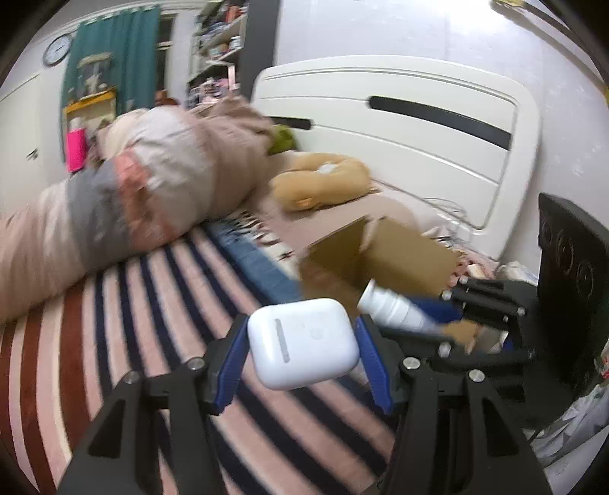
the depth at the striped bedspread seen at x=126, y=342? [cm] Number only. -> 30.1
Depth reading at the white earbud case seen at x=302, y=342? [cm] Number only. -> 10.0
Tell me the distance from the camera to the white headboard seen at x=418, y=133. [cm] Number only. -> 61.5
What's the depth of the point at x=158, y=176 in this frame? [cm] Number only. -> 43.5
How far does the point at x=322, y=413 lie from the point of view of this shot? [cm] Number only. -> 26.0
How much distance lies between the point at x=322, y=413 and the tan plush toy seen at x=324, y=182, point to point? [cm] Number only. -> 50.0
